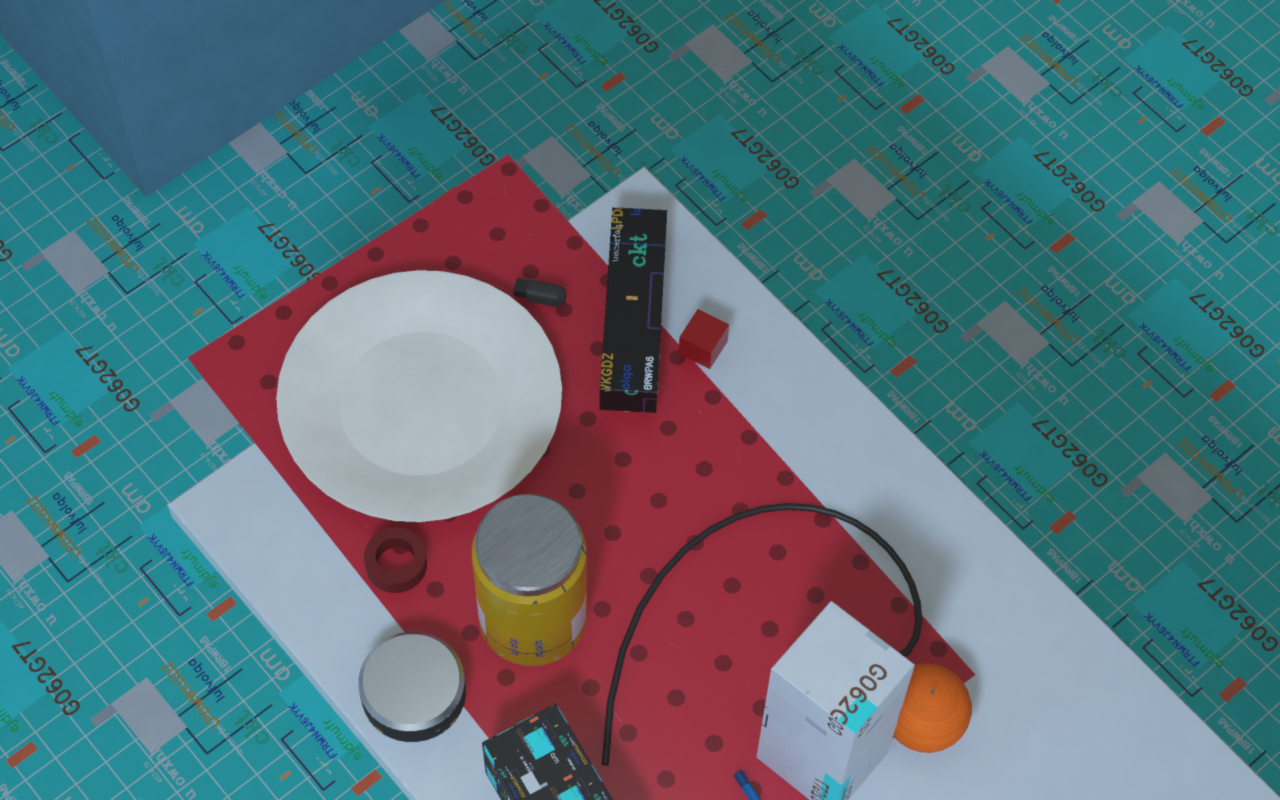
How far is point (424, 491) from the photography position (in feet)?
6.797

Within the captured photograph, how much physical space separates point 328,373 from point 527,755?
415mm

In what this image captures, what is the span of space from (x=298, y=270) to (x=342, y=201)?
0.118 metres

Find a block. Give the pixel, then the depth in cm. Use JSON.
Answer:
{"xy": [703, 339], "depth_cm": 212.1}

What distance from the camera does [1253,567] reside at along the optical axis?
301.6 cm

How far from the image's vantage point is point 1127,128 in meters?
3.316

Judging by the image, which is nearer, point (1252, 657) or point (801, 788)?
point (801, 788)

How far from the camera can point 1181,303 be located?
10.464 ft

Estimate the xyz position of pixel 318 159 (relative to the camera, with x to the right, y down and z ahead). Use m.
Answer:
(-0.428, -0.320, 3.274)

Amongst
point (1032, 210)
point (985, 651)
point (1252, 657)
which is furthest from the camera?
point (1032, 210)

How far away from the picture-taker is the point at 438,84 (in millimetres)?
3333

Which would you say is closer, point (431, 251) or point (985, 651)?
point (985, 651)

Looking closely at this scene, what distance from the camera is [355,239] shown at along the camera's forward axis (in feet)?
10.554

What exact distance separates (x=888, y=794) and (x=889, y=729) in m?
0.084

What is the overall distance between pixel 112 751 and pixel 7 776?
12.3 centimetres

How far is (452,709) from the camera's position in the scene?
1.958 metres

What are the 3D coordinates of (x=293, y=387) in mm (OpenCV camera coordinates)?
(-297, -11, 2107)

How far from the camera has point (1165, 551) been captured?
9.921 ft
